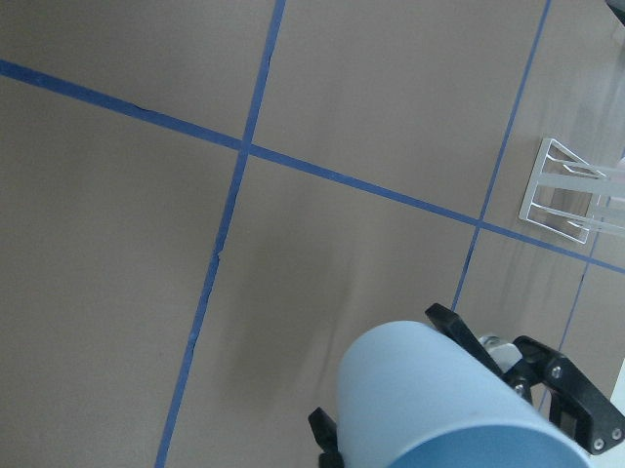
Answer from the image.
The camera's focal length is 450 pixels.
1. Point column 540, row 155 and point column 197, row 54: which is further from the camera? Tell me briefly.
Point column 540, row 155 is deeper.
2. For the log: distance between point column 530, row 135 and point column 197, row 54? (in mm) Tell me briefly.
They're about 522mm apart.
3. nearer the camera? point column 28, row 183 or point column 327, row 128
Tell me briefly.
It looks like point column 28, row 183 is nearer.
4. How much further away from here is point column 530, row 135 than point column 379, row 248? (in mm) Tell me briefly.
About 132mm further away.
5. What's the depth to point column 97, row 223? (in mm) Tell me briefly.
Its depth is about 360mm.
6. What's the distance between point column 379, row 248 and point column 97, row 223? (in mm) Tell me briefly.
Straight line: 316mm.
